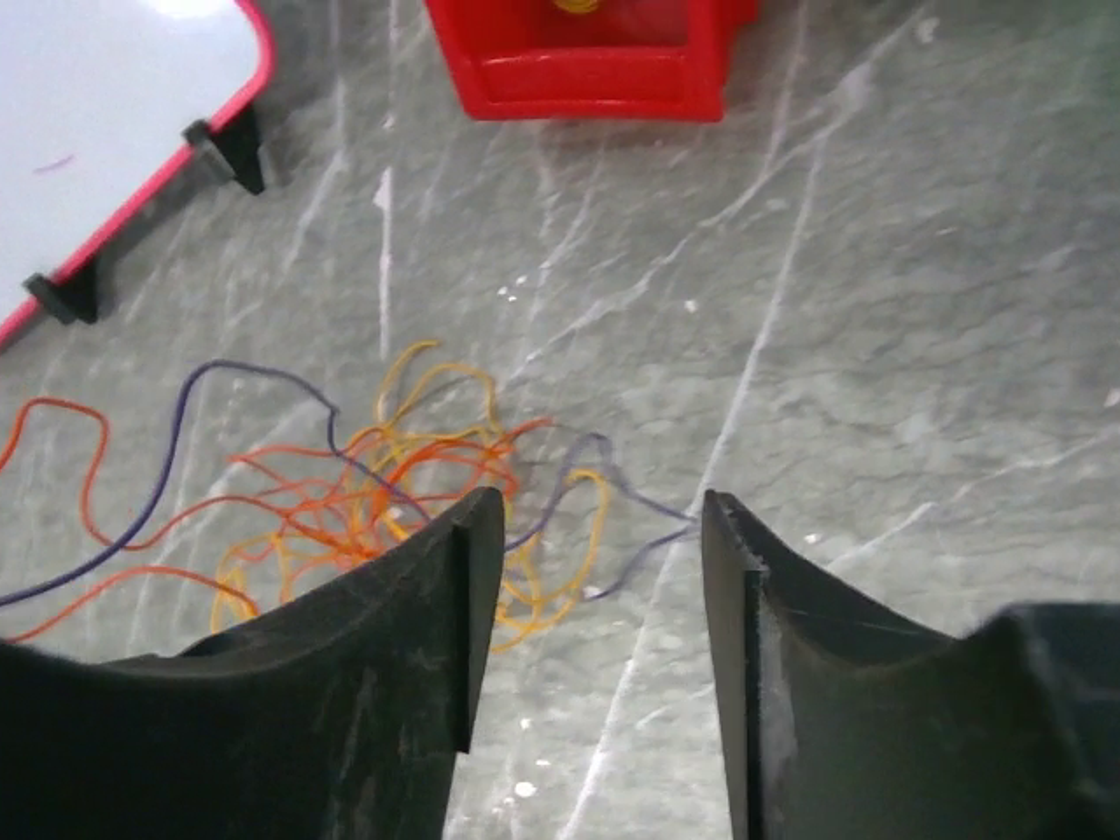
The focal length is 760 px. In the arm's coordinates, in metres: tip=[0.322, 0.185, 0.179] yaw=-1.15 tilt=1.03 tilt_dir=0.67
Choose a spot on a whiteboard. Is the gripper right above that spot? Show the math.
Whiteboard: pixel (42, 95)
Spot straight below the gripper: (779, 505)
Gap right in the image ≈ -0.352 m
Gap up in the image ≈ 0.207 m
Image right, in the arm's axes = (cos(yaw), sin(yaw)) = (cos(-1.15), sin(-1.15)) = (0.408, -0.913)
Image up, in the arm's axes = (-sin(yaw), cos(yaw)) = (0.913, 0.408)
Move = gap right * image right + gap up * image up = -0.352 * (0.408, -0.913) + 0.207 * (0.913, 0.408) = (0.045, 0.406) m
Goal = tip + move = (0.322, 0.185) + (0.045, 0.406) = (0.367, 0.591) m
Distance to move = sqrt(0.045^2 + 0.406^2) = 0.408 m
Lined up (within 0.02 m)? 0.408 >= 0.02, so no
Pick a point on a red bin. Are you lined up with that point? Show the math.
Red bin: pixel (625, 60)
Spot straight below the gripper: (779, 505)
Gap right in the image ≈ -0.046 m
Gap up in the image ≈ 0.172 m
Image right, in the arm's axes = (cos(yaw), sin(yaw)) = (cos(-1.15), sin(-1.15)) = (0.408, -0.913)
Image up, in the arm's axes = (-sin(yaw), cos(yaw)) = (0.913, 0.408)
Move = gap right * image right + gap up * image up = -0.046 * (0.408, -0.913) + 0.172 * (0.913, 0.408) = (0.138, 0.112) m
Goal = tip + move = (0.322, 0.185) + (0.138, 0.112) = (0.460, 0.297) m
Distance to move = sqrt(0.138^2 + 0.112^2) = 0.178 m
Lined up (within 0.02 m)? 0.178 >= 0.02, so no
